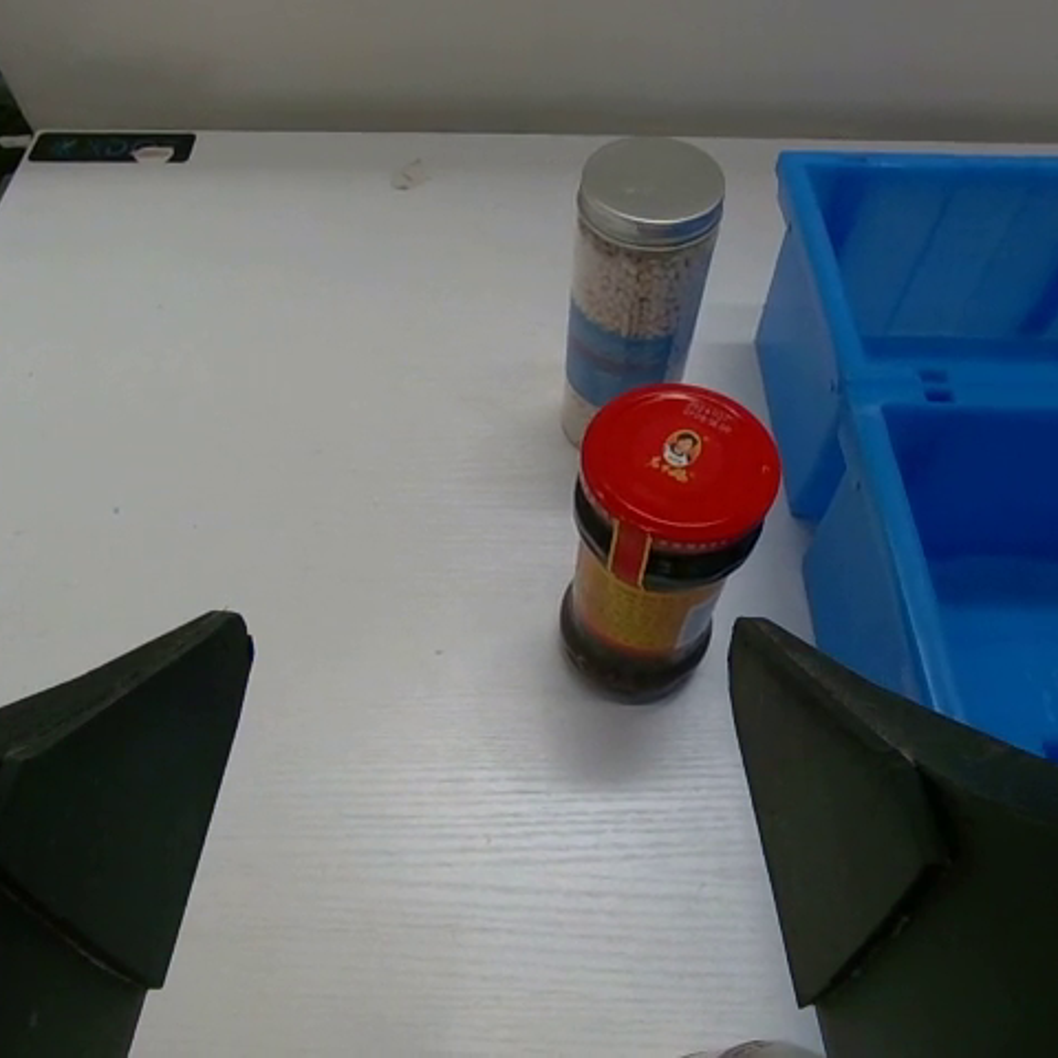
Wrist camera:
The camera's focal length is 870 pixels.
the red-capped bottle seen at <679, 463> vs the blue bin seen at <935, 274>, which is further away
the blue bin
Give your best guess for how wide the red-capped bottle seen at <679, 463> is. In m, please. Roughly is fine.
about 0.06 metres
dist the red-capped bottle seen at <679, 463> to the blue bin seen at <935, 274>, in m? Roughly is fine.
about 0.28 metres
